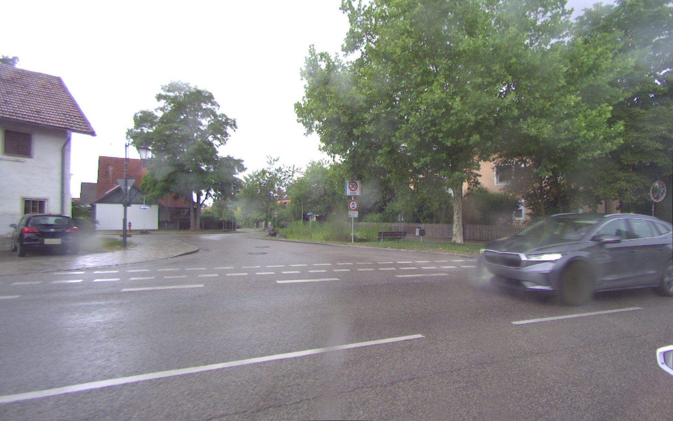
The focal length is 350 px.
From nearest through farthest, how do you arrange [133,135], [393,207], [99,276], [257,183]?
[99,276], [393,207], [133,135], [257,183]

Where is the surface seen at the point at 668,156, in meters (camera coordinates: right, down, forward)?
(14.38, -2.36, 15.07)

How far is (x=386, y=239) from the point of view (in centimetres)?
1892

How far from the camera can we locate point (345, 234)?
2114cm

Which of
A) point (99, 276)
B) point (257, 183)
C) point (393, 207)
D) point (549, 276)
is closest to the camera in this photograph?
point (549, 276)

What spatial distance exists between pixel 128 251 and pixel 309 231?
16684mm

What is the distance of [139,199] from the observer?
3765 cm

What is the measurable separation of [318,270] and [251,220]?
189 ft

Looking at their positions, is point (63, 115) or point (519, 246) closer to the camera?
point (519, 246)

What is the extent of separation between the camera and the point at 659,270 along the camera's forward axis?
6899 millimetres

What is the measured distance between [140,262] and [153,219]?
31819 millimetres

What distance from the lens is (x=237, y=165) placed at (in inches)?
1524

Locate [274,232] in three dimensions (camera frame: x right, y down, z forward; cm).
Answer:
(-494, 143, 2667)

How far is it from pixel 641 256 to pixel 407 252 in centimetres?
759

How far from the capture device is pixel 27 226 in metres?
11.8

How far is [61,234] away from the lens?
12.2 meters

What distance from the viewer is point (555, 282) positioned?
6.31 meters

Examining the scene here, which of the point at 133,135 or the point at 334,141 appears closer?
the point at 334,141

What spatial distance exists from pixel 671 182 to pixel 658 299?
46.8ft

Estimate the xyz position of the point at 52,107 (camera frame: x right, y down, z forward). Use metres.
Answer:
(-13.65, -4.84, 16.42)

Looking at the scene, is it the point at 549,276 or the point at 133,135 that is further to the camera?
the point at 133,135

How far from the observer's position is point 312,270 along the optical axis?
8844 mm

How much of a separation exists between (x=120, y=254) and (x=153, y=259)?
1909mm
